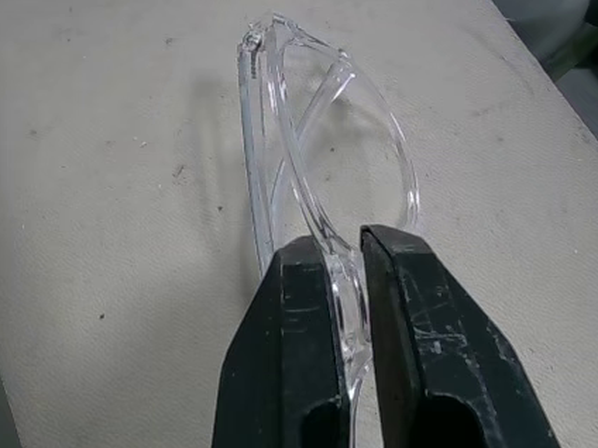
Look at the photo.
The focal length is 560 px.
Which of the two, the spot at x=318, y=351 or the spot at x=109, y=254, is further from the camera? The spot at x=109, y=254, by depth.
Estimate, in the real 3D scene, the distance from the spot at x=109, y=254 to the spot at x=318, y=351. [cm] Estimated: 7.3 cm.
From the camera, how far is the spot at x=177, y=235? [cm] It's about 12.7 cm away.
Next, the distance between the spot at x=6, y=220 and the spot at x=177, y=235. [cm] approx 4.0 cm
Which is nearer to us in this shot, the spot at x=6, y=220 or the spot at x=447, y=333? The spot at x=447, y=333, I think.
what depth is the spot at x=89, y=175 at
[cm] Maybe 13.1 cm.
